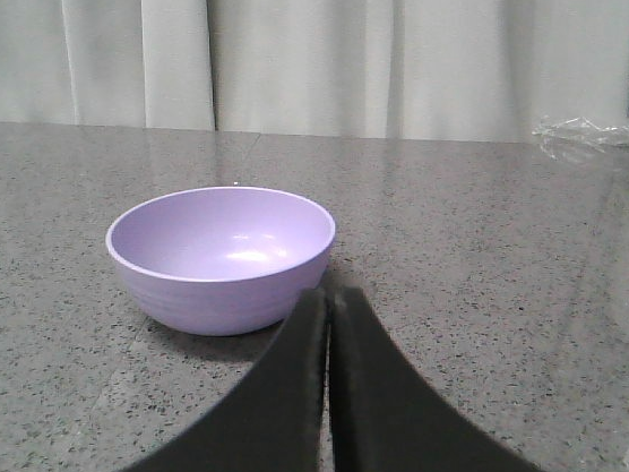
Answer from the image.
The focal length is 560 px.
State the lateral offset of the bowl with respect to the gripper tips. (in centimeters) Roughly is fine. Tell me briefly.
Looks like 7 cm left.
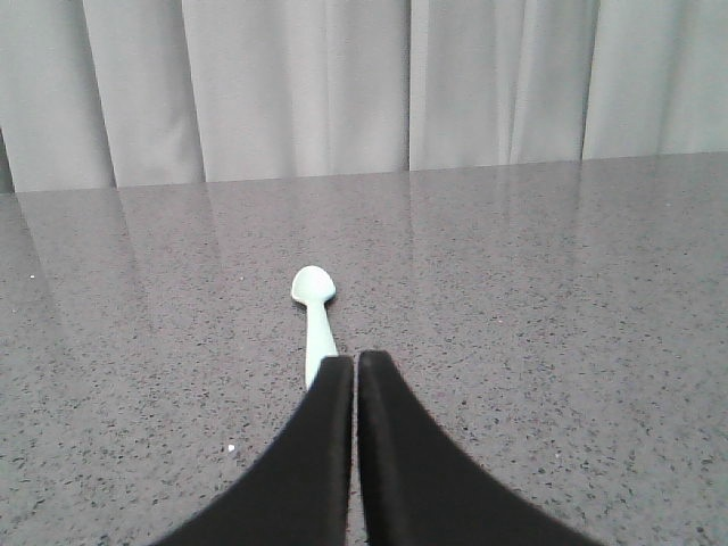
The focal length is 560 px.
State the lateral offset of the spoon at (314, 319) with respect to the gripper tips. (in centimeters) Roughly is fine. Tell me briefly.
Looks like 2 cm left.
